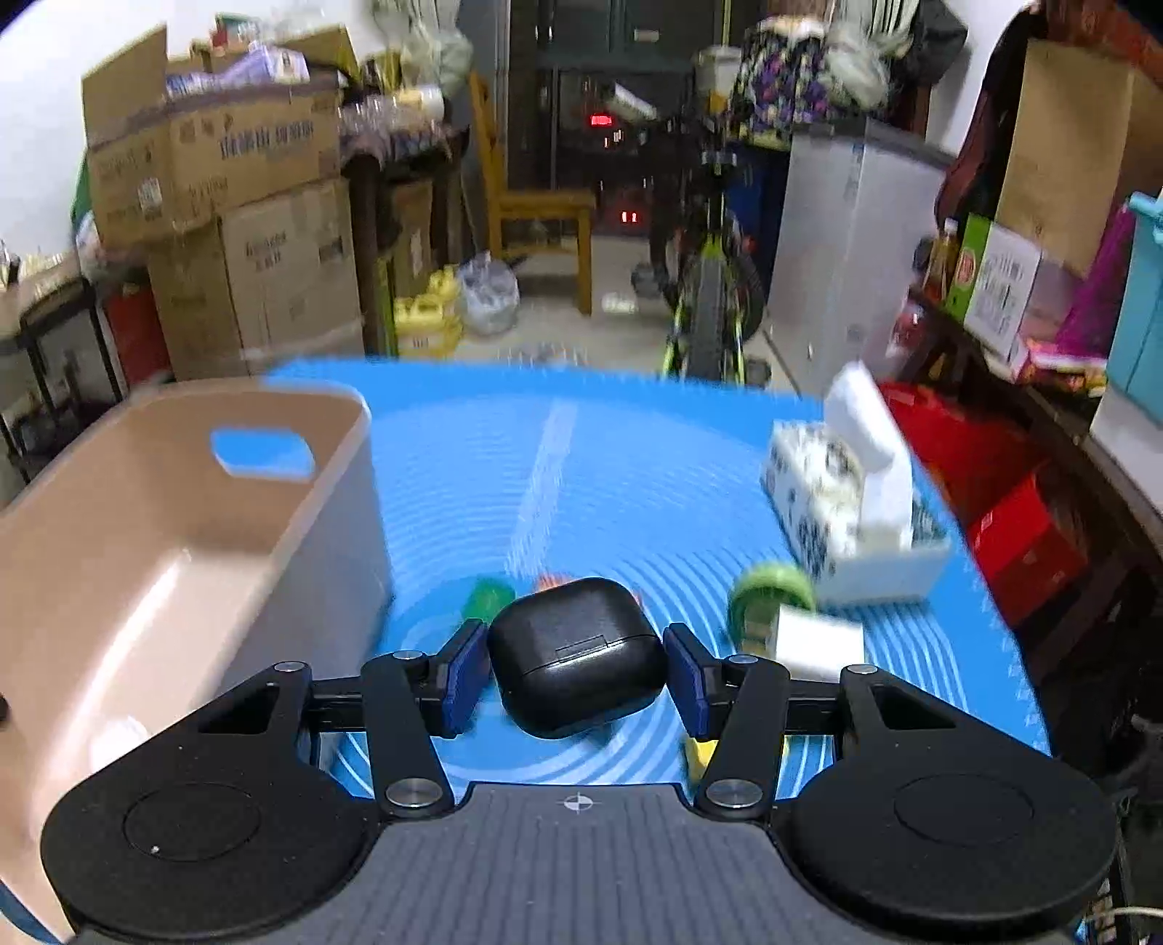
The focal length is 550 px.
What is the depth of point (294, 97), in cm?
68.4
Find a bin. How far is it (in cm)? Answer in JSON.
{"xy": [146, 553], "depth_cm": 28.4}
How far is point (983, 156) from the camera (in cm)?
69.5
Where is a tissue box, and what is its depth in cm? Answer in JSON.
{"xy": [851, 502], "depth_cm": 30.3}
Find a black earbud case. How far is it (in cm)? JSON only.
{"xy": [578, 666], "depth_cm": 12.0}
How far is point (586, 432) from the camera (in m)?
0.448
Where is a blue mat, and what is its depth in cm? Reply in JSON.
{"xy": [582, 480], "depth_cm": 39.7}
